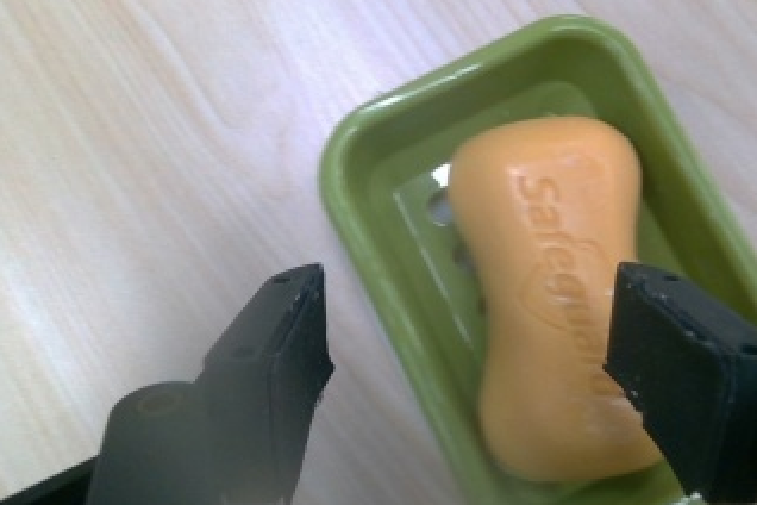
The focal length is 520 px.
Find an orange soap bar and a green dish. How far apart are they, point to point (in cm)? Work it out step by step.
Orange soap bar: at (543, 179), depth ≈ 12.7 cm
Green dish: at (565, 67), depth ≈ 14.9 cm
Offset across the image ≈ 3.8 cm
Depth offset = 14.9 − 12.7 = 2.2 cm
Total distance = √(offset across the image² + depth offset²) = √(3.8² + 2.2²) = 4.4 cm
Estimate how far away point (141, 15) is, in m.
0.183
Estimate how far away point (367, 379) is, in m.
0.165
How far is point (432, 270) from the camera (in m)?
0.159
